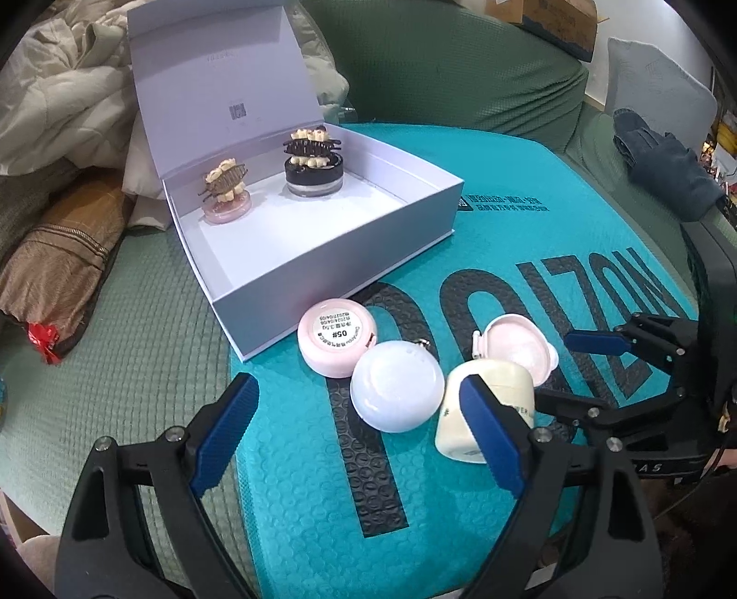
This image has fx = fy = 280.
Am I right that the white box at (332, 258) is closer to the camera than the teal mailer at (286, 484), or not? No
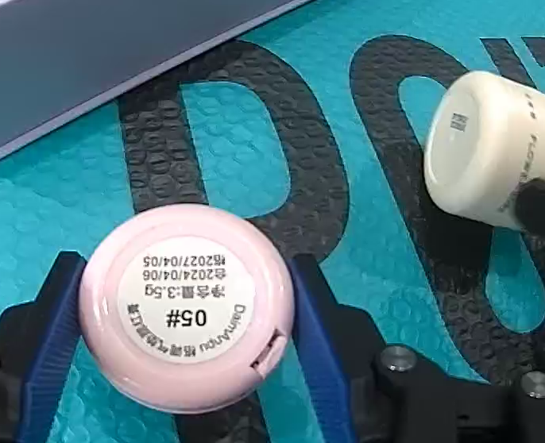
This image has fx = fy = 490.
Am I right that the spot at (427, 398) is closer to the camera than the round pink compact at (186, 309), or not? Yes
